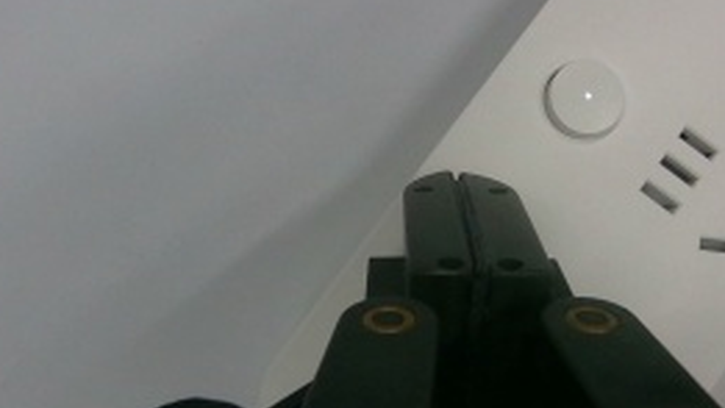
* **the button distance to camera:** 11.5 cm
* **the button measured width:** 1.5 cm
